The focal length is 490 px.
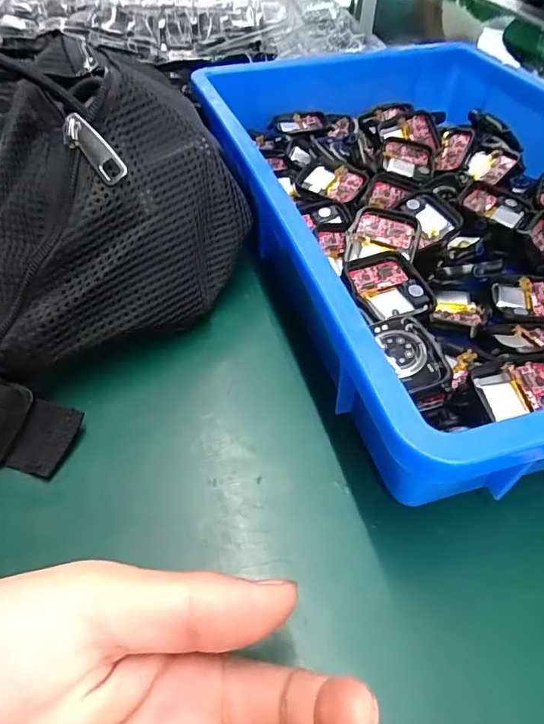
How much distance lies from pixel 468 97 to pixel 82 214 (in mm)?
359

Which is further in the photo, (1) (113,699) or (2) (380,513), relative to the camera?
(2) (380,513)

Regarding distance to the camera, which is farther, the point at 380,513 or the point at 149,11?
the point at 149,11

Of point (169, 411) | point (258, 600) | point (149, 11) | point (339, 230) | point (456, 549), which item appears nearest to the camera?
point (258, 600)

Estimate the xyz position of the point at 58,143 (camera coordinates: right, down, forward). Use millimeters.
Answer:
(-101, -104, 228)

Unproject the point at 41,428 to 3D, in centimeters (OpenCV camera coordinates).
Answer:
(-10.5, 3.0, 22.0)

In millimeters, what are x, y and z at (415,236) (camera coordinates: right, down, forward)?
(80, -71, 272)

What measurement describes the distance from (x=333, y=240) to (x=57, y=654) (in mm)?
236

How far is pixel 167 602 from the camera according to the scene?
0.135 metres

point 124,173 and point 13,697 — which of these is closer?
point 13,697

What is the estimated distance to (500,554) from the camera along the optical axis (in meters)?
0.190

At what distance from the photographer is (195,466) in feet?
0.717

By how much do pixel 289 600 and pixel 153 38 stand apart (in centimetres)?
44.9

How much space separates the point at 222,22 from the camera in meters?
0.409

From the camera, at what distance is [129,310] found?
0.791ft

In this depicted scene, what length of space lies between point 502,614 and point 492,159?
296mm

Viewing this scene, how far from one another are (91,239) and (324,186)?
0.552 ft

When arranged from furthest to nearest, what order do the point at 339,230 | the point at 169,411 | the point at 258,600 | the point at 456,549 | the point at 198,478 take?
the point at 339,230
the point at 169,411
the point at 198,478
the point at 456,549
the point at 258,600

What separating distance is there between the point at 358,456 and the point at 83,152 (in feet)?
0.631

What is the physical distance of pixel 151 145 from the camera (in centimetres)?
24.2

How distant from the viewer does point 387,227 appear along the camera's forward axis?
275 mm

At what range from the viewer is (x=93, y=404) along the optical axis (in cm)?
24.1

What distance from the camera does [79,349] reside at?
0.233 m
